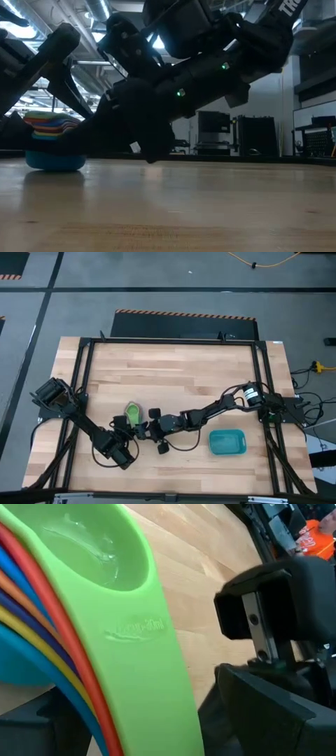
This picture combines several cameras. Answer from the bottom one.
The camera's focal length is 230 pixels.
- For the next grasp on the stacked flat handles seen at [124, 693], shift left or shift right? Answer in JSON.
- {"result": "left"}
